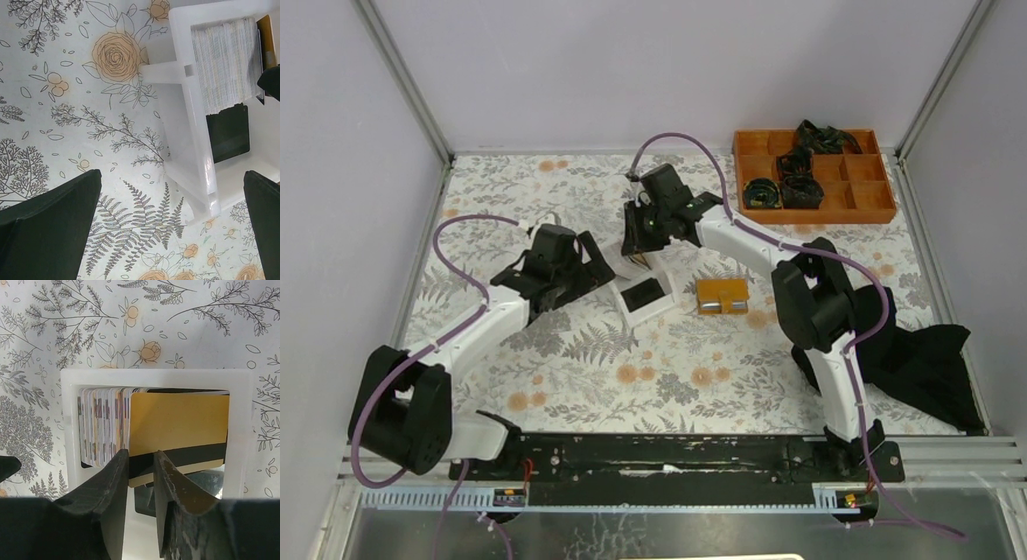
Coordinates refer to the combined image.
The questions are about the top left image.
Prompt: How far ahead of the fingertips, along the approach axis, is the black card at 228,133?
Response: 10 cm

Prompt: Does the end effector have to travel left to line up with the black card at 228,133?
Response: no

